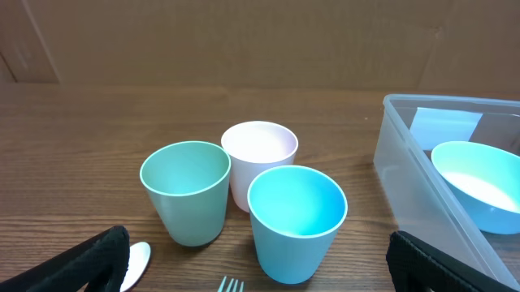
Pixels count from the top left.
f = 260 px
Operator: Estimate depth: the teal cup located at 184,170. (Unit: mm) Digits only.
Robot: 275
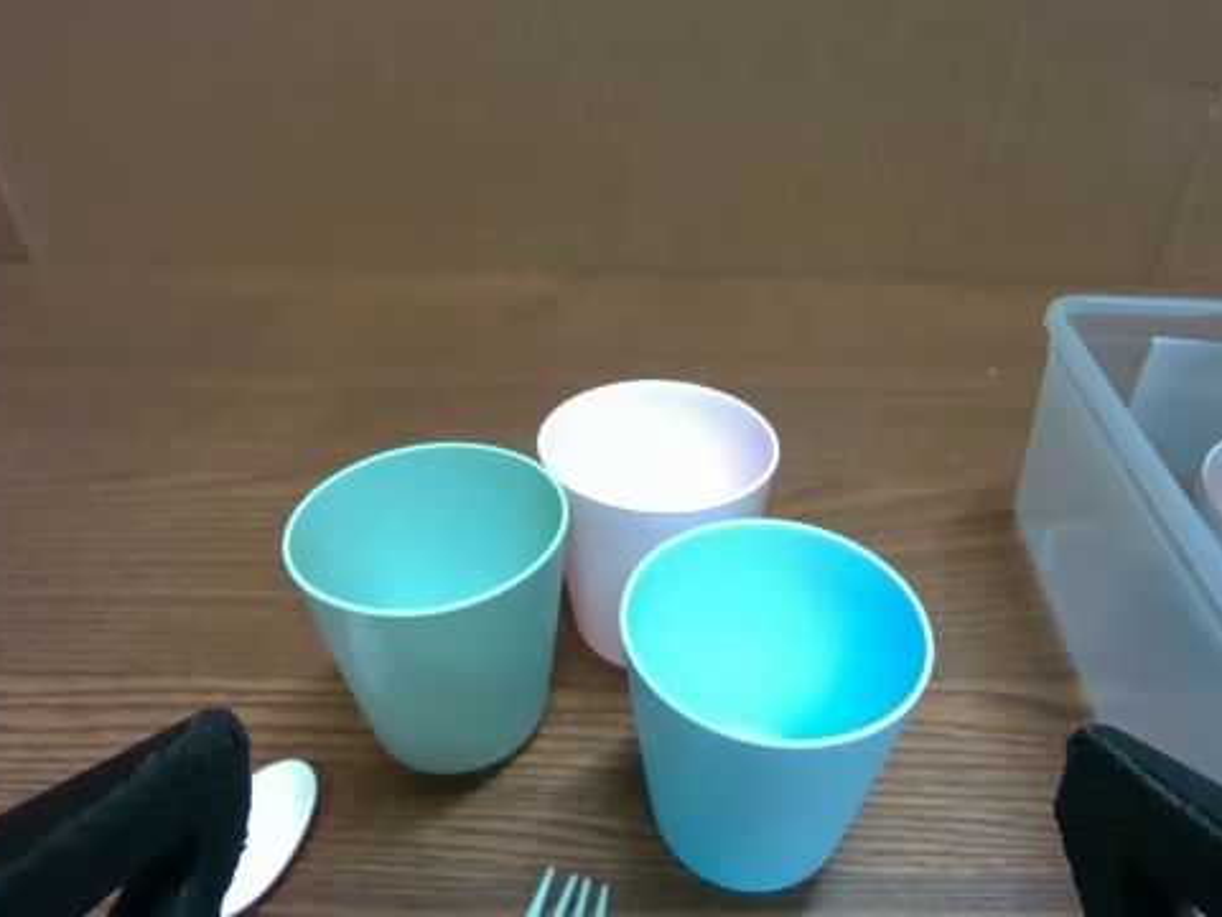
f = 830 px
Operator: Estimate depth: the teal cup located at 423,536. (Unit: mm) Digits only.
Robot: 274
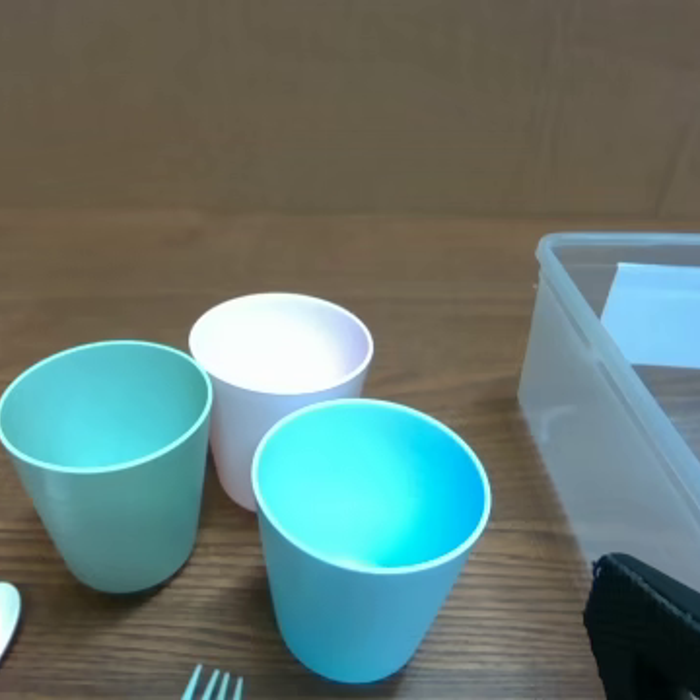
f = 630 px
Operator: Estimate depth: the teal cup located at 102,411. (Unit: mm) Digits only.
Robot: 276
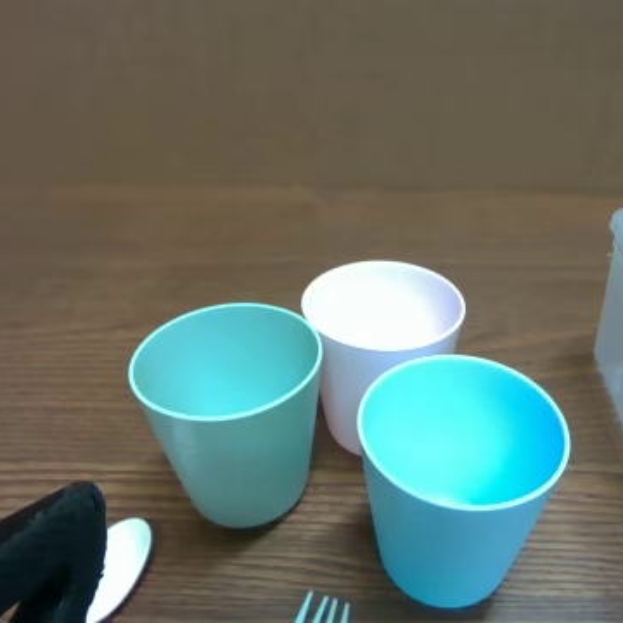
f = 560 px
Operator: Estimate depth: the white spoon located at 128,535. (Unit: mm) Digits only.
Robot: 250
